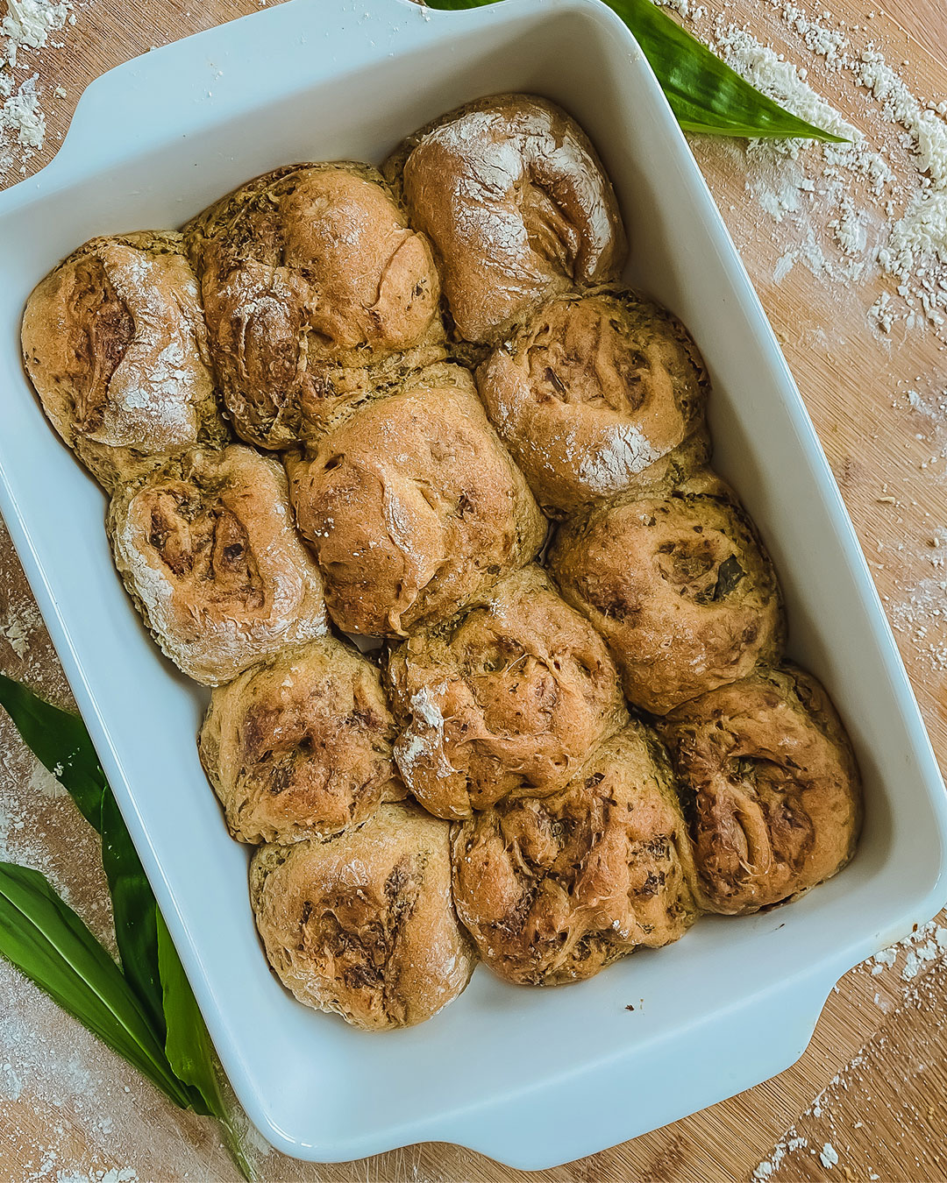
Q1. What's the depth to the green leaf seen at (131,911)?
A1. 40.0 cm

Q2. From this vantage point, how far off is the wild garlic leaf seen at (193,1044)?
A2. 39.5 cm

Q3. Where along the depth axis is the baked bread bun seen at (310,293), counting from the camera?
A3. 34.9 cm

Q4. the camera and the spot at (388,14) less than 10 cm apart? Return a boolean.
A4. False

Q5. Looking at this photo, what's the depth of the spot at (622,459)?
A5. 35.4 cm

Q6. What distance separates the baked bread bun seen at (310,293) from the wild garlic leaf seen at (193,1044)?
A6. 23.2 cm

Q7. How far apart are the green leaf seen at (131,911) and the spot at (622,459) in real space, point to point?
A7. 20.8 cm

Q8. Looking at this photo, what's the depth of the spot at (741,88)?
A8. 38.6 cm

